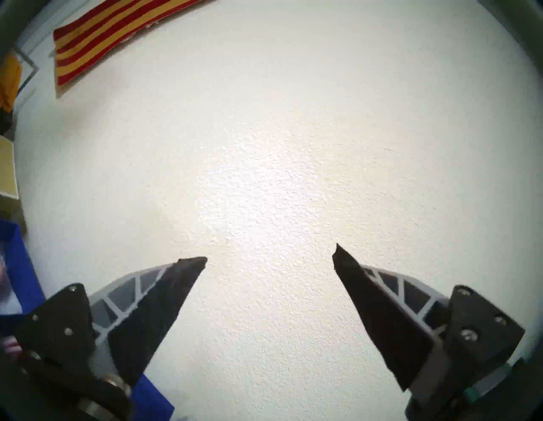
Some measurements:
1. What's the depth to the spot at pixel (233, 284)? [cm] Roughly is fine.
28 centimetres
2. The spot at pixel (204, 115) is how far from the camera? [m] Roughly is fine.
0.34 metres
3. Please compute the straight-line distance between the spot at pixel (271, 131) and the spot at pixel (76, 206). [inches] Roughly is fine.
14 inches
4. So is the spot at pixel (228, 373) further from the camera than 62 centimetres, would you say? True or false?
false
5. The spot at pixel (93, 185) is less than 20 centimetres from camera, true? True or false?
false
